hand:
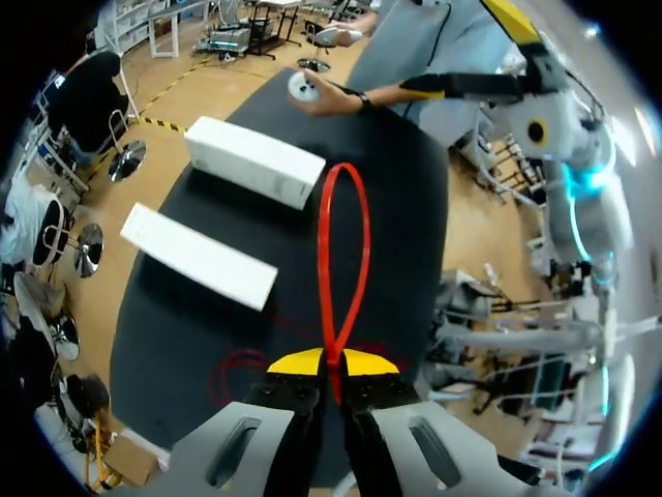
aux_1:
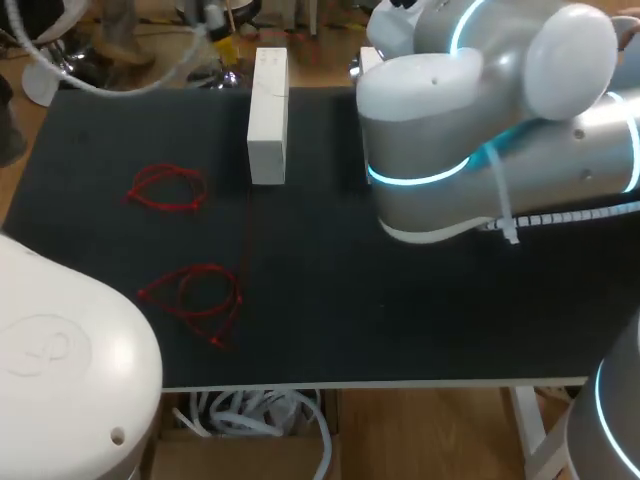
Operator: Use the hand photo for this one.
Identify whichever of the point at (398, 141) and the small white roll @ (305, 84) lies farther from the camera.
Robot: The point at (398, 141)
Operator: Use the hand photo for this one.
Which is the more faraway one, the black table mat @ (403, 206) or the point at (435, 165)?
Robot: The point at (435, 165)
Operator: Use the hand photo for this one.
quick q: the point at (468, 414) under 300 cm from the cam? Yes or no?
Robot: Yes
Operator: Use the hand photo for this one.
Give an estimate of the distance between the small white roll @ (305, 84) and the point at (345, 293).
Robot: ~42.9 cm
